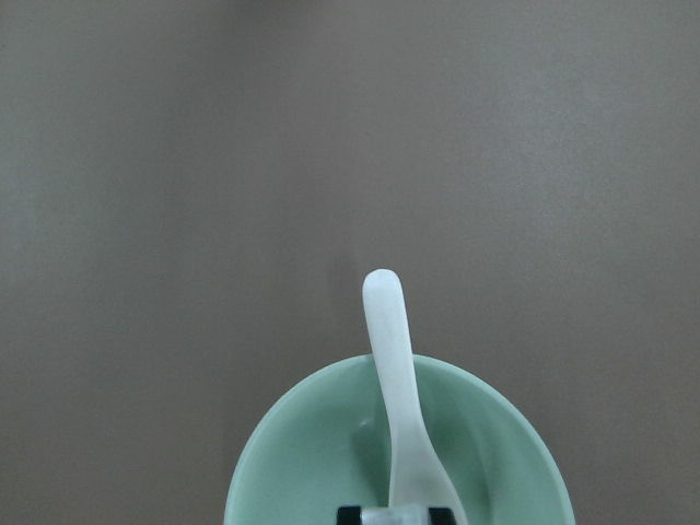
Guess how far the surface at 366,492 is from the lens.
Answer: 0.241 metres
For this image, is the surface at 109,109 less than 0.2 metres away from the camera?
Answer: no
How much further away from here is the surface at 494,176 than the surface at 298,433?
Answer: 0.070 metres
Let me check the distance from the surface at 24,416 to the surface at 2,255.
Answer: 0.111 metres
